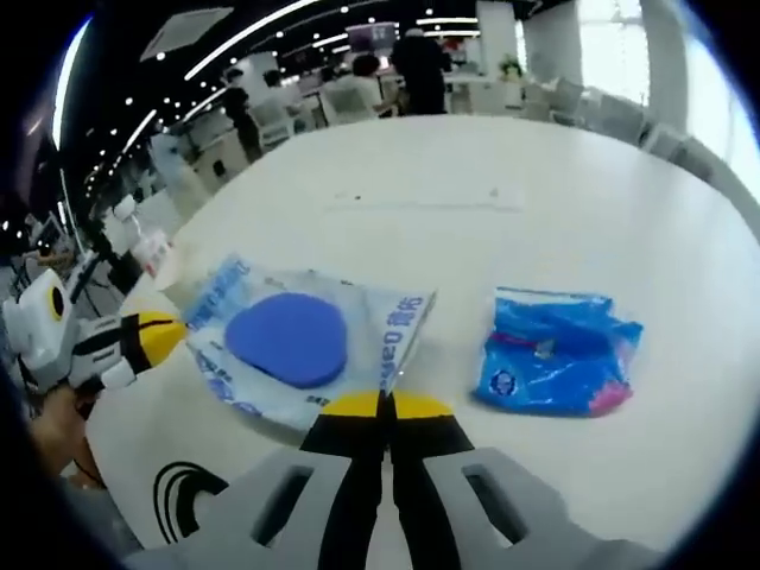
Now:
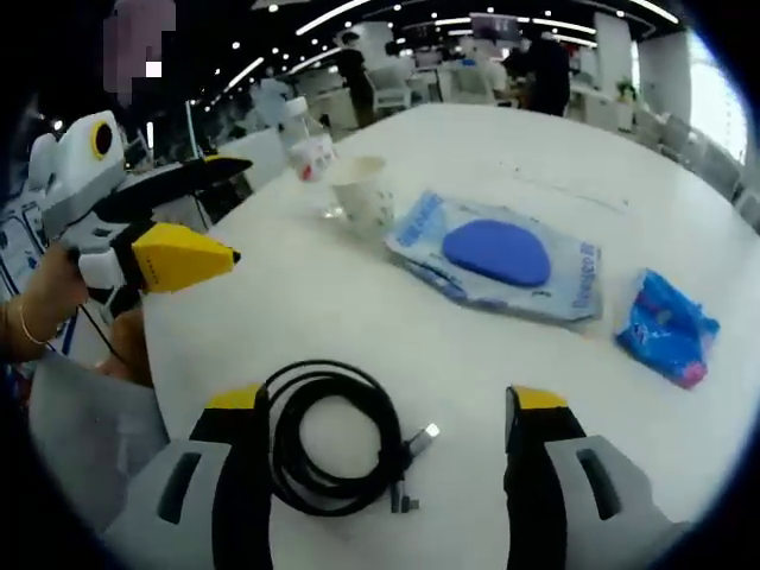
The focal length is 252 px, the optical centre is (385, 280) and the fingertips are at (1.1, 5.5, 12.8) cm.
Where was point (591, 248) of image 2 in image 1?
[416, 305]
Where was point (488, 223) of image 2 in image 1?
[286, 298]
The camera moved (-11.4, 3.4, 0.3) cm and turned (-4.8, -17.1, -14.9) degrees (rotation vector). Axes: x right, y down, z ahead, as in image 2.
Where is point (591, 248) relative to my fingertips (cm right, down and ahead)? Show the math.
Same point in image 1: (416, 305)
Lens distortion: too large to triangulate
Estimated depth: about 18.4 cm
Right of the camera: about 20.3 cm
Down from the camera: about -3.1 cm
Offset = (right, down, depth) - fingertips = (20.3, -3.1, 18.4) - (1.1, 5.5, 12.8) = (19.2, -8.6, 5.6) cm
Between the fingers? no
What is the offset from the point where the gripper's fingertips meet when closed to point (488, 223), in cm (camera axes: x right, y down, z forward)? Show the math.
Same point in image 1: (286, 298)
Lens distortion: too large to triangulate
Estimated depth: about 24.5 cm
Right of the camera: about 10.9 cm
Down from the camera: about -6.0 cm
Offset = (right, down, depth) - fingertips = (10.9, -6.0, 24.5) - (1.1, 5.5, 12.8) = (9.8, -11.5, 11.7) cm
Between the fingers? no
